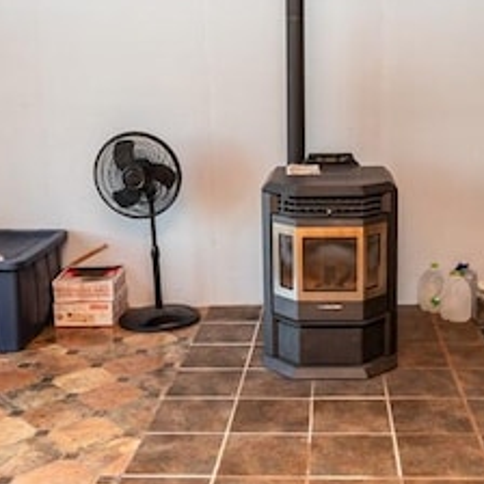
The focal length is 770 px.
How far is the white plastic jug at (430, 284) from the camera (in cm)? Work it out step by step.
Endpoints: (434, 262), (426, 312)
Physical size ≈ 26.2 cm
Size in the image = sqrt((434 - 426)^2 + (312 - 262)^2) = 51 px
Depth = focal length * physical size / size in the image = 770 * 26.2 / 51 = 395.6 cm
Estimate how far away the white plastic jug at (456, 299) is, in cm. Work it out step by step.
Endpoints: (456, 270), (456, 322)
Physical size ≈ 26.2 cm
Size in the image = 322 - 270 = 52 px
Depth = focal length * physical size / size in the image = 770 * 26.2 / 52 = 388.0 cm
